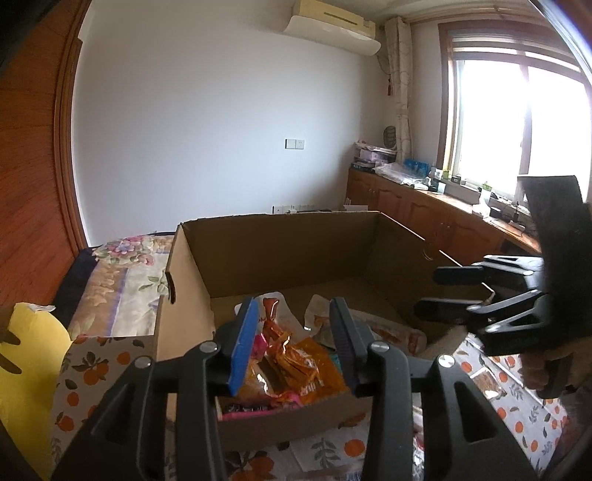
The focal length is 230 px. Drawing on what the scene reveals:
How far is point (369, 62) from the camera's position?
1.635 metres

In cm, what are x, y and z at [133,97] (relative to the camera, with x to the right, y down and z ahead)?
(-122.6, -112.4, 111.9)

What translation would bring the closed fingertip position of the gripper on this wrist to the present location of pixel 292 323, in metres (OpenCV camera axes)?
(-0.002, 0.060, 0.134)

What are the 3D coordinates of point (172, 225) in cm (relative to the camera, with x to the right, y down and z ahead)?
(-104.1, -16.8, 174.1)

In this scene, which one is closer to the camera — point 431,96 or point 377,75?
point 431,96

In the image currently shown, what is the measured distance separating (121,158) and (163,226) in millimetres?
701

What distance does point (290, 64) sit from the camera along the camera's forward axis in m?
1.461

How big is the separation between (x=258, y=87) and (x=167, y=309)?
1.885 meters

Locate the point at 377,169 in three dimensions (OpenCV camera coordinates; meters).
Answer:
(0.701, -0.646, 1.762)

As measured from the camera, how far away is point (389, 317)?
307 mm

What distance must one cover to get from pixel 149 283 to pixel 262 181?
4.583ft

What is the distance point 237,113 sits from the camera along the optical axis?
1.533 meters

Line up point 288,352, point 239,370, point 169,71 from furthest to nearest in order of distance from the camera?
1. point 169,71
2. point 288,352
3. point 239,370

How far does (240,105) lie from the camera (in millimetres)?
1511

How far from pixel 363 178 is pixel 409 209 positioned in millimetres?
597

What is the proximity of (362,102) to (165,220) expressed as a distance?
6.939 ft

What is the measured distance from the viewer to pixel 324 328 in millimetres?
268

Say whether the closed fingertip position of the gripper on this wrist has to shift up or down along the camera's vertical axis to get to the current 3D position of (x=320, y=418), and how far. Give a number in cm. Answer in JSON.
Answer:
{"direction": "down", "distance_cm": 8.2}

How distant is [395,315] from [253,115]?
1782mm

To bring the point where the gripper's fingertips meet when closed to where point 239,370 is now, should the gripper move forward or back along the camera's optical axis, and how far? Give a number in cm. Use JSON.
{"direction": "back", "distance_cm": 5.4}

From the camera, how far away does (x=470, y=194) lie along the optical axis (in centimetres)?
129.5

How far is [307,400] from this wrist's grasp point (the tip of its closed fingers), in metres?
0.128

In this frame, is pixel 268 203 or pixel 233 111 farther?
pixel 268 203

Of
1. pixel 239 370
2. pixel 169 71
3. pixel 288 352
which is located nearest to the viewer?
pixel 239 370

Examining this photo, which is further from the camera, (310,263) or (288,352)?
(310,263)

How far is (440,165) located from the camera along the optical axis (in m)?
1.537

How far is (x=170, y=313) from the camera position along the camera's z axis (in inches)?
5.73
